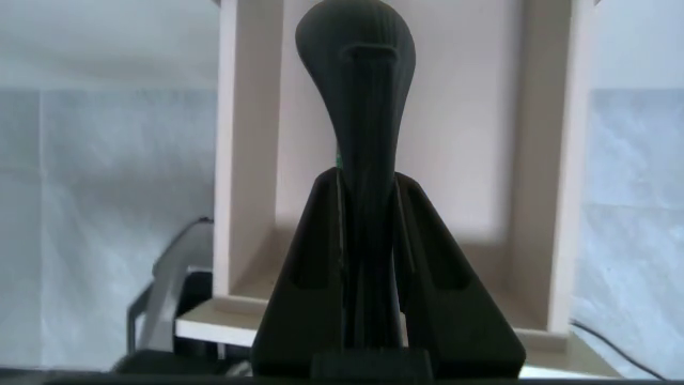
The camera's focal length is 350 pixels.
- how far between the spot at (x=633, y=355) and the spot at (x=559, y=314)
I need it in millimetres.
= 675
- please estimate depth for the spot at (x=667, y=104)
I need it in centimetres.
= 74.8
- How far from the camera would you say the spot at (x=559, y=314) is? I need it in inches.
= 13.2
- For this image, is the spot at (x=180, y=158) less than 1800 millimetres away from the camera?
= yes
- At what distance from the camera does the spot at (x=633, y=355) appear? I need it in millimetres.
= 776
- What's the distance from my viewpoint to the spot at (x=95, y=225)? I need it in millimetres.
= 1061
